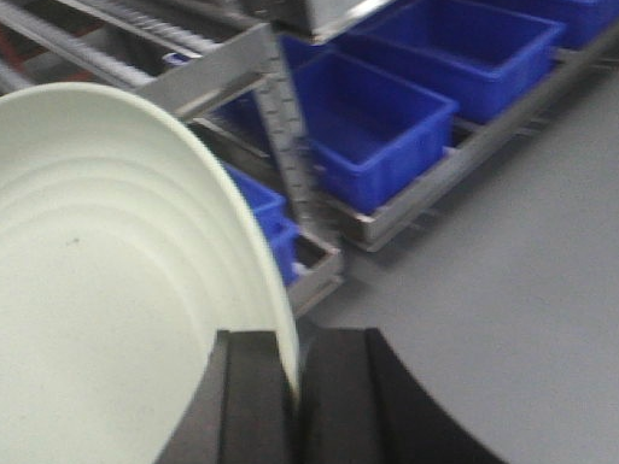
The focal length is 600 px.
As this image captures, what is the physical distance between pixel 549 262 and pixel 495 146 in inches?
17.57

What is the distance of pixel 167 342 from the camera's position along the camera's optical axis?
0.565ft

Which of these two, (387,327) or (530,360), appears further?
(387,327)

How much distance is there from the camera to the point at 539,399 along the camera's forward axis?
3.916ft

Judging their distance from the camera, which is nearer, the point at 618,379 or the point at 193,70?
the point at 193,70

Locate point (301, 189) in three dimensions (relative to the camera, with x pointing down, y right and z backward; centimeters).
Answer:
(-10.2, -2.0, -143.0)

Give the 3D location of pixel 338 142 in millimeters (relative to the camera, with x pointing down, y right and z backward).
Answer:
(-262, 85, -1737)

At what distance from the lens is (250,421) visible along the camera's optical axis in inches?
3.63

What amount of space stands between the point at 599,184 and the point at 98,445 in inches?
67.16

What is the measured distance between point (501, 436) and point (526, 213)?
0.69 m

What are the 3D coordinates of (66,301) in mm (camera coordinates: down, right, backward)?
(22, -77, -192)

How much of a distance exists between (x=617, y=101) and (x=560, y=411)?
121.1 cm

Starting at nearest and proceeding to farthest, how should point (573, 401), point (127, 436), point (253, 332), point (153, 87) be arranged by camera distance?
point (253, 332) → point (127, 436) → point (153, 87) → point (573, 401)

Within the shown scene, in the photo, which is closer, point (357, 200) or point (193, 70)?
point (193, 70)

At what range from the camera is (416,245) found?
1.66m

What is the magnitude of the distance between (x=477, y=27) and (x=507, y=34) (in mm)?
112

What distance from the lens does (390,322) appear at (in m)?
1.47

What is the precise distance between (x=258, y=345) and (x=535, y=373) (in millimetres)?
1250

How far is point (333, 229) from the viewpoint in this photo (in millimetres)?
1554

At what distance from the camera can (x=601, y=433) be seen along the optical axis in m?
1.11

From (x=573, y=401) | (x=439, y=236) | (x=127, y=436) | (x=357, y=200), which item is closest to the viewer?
(x=127, y=436)

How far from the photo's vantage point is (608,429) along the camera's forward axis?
3.638 ft

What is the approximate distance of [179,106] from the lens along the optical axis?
1045 millimetres
